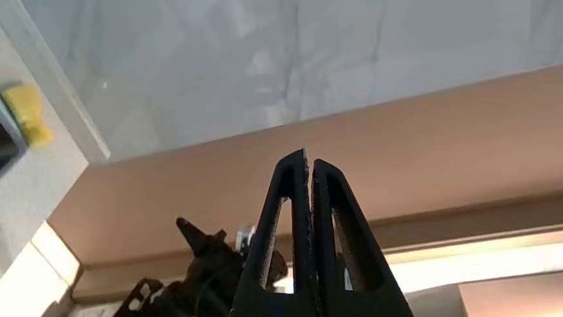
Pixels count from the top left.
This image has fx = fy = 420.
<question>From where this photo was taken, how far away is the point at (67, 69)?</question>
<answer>About 28.5 in</answer>
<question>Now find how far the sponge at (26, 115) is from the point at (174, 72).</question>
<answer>About 9.9 in</answer>
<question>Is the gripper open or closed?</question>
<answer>The gripper is closed or very nearly closed, with its fingertips almost touching.</answer>
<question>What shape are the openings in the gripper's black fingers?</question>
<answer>They are long and narrow, tapering towards the fingertips.</answer>
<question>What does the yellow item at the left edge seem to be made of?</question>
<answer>Soft sponge or foam</answer>
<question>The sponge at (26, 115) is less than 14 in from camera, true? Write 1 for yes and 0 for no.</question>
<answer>0</answer>
